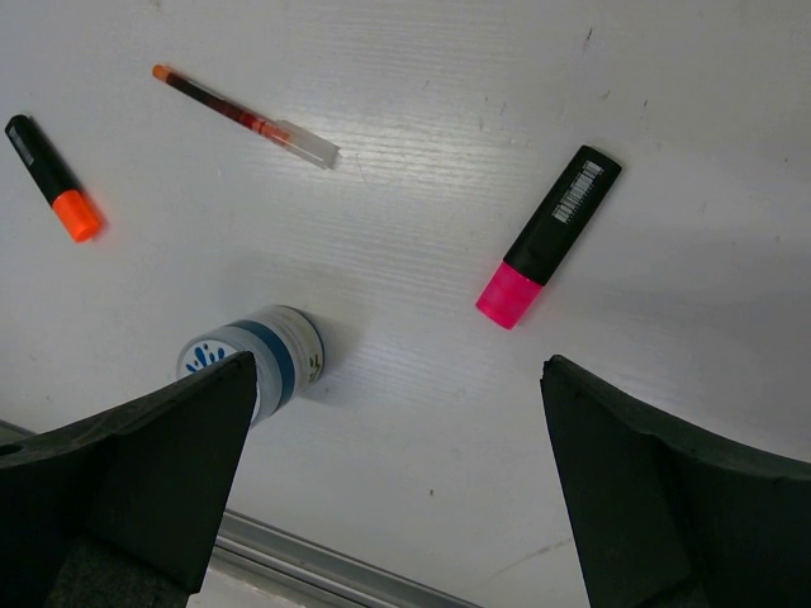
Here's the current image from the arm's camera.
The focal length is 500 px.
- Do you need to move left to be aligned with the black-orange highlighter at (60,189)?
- Yep.
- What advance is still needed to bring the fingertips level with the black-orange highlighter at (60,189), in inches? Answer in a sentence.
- The black-orange highlighter at (60,189) lies ahead of the gripper tips, along the gripper axis, by 9 in.
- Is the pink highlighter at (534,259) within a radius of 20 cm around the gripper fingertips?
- Yep.
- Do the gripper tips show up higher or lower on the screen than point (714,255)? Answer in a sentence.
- In the shot, the gripper tips appear lower than point (714,255).
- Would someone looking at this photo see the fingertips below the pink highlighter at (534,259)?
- Yep.
